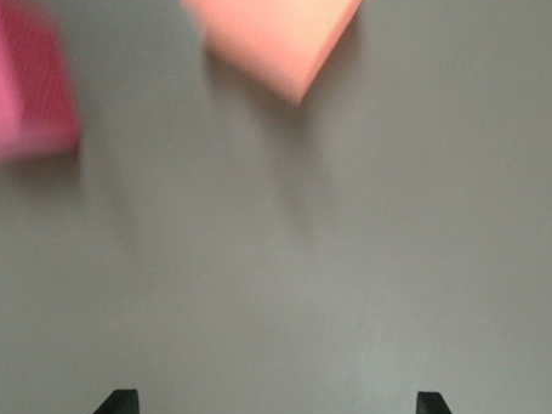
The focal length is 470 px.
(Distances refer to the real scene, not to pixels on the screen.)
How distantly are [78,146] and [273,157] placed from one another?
10.5cm

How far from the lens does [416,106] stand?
10.26 inches

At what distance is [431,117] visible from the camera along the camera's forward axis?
261mm

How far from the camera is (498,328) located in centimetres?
26.6

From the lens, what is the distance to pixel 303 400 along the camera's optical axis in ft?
0.879

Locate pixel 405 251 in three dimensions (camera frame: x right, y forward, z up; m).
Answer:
(0.074, 0.264, -0.026)

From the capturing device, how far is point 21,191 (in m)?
0.263

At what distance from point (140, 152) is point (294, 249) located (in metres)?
0.099

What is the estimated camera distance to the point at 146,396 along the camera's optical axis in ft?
0.878

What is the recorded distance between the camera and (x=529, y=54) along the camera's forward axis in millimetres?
260

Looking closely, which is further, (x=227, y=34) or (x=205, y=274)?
(x=205, y=274)

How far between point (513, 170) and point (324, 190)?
0.359 feet

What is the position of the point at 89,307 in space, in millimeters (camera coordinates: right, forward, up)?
(-104, 265, -56)

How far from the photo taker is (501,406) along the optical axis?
26.8cm

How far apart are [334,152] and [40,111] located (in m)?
0.146

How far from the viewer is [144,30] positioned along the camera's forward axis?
26.0cm

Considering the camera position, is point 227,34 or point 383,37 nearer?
point 227,34

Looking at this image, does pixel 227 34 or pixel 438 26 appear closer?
pixel 227 34

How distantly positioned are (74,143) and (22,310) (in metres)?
0.097

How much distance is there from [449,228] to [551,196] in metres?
0.063

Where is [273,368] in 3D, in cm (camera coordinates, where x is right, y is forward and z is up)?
(-0.1, 26.7, -9.4)
